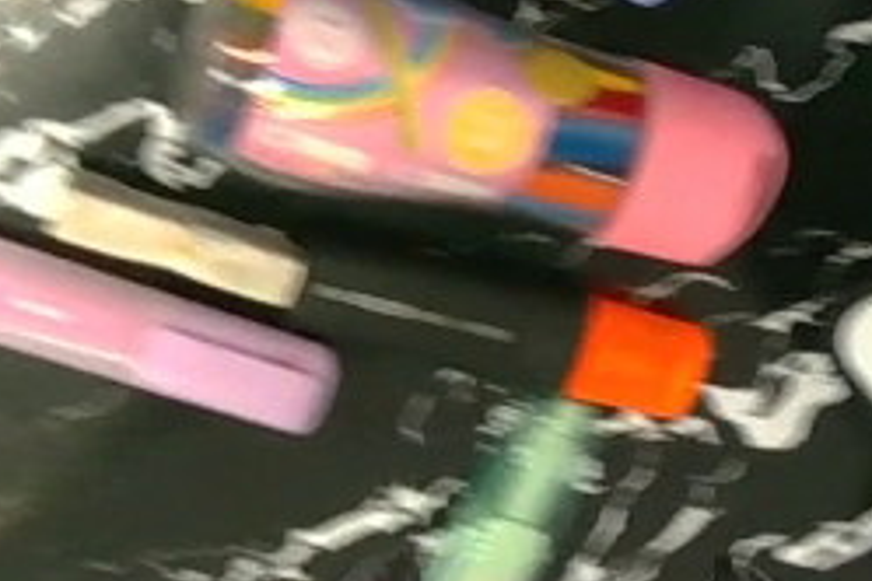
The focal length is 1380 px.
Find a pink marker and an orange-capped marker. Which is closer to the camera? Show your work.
Pink marker: pixel (71, 313), depth: about 30.9 cm
Orange-capped marker: pixel (642, 358), depth: about 34.8 cm
Compare the depths: 30.9 < 34.8
Closer to the camera: pink marker
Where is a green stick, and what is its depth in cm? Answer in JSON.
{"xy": [509, 540], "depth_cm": 36.5}
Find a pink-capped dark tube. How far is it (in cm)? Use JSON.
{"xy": [492, 120], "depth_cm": 28.5}
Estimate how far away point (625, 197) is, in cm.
30.3
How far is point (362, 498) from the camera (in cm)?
36.3
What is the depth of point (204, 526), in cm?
35.5
